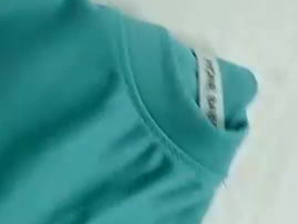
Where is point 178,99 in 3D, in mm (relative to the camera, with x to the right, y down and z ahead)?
(14, -6, 236)

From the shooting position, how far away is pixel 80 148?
8.81 inches

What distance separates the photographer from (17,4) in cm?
22.1

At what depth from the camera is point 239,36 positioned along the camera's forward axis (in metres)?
0.252

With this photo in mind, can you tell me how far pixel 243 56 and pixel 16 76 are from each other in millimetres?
109

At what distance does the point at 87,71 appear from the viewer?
22.7 centimetres

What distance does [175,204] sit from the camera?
0.775ft

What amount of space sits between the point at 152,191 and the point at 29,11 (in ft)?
0.320

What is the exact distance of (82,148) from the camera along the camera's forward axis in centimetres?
22.4

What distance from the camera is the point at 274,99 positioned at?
0.838 ft

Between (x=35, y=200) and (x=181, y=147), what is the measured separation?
0.233ft

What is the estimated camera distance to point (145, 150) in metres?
0.232

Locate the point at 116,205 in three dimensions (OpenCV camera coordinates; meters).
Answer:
(-0.015, 0.043, 0.228)

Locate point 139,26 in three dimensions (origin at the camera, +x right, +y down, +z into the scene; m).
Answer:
(-0.005, -0.039, 0.236)

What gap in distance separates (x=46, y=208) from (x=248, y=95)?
0.111 m

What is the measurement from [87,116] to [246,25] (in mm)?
90

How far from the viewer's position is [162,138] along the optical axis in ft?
0.767

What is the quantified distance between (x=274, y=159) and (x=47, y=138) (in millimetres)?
112
